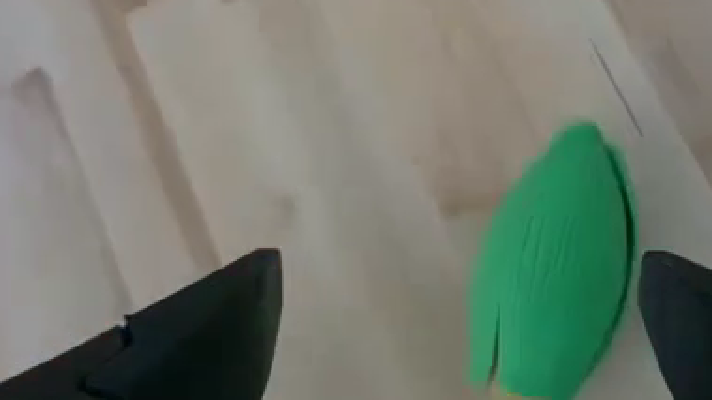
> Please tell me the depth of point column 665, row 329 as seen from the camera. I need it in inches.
3.7 in
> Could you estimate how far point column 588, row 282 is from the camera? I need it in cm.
18.6 cm
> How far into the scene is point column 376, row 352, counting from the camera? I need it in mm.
249 mm
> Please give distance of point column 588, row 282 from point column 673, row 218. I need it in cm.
6.5 cm
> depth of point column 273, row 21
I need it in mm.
273 mm
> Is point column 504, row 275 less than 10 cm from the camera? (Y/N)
N
